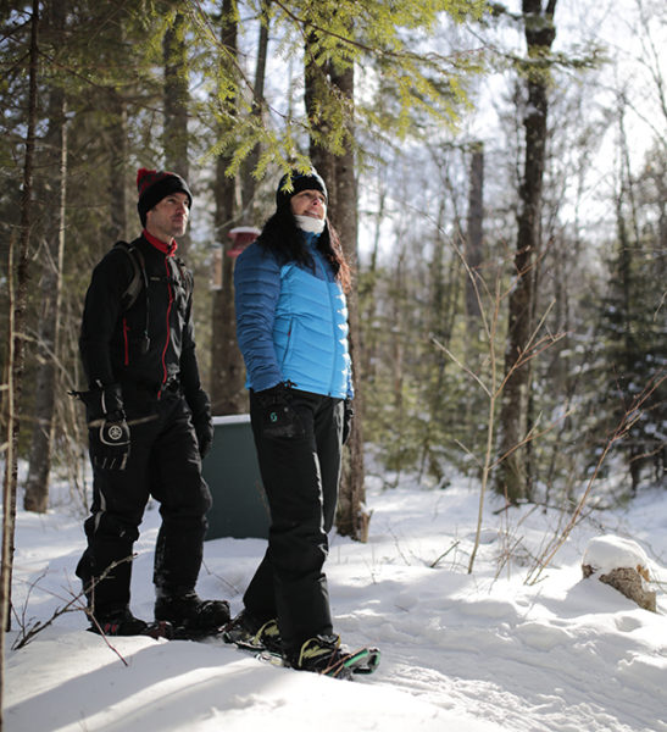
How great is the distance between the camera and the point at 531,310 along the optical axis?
24.4 feet

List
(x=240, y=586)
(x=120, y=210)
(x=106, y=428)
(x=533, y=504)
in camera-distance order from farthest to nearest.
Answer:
(x=120, y=210), (x=533, y=504), (x=240, y=586), (x=106, y=428)

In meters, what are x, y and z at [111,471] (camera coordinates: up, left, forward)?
(-0.46, 0.97, 2.62)

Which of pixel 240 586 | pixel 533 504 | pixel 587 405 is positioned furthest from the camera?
pixel 587 405

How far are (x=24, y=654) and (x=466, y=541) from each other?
385cm

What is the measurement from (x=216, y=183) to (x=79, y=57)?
5.61 metres

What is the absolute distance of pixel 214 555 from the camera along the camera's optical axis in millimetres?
4082

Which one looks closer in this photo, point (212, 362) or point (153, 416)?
point (153, 416)

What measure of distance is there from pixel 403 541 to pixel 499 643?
86.1 inches

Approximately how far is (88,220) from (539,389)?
7.82 meters

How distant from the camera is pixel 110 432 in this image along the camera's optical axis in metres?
2.48

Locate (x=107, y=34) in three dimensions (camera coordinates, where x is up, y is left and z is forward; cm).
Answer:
(284, 194, 516)

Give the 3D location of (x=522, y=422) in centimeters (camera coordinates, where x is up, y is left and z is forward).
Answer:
(-71, -236, 750)

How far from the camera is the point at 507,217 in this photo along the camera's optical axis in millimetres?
17594

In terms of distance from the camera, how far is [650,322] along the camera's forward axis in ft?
35.6

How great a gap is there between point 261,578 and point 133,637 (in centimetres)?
61

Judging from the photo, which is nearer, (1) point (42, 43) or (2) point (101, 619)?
(2) point (101, 619)

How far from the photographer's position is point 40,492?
7.80 metres

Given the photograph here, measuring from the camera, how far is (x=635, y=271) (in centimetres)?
1145

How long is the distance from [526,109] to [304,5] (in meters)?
5.65

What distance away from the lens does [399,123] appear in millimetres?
3570

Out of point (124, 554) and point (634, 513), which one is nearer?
point (124, 554)

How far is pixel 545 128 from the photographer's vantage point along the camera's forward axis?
761 centimetres
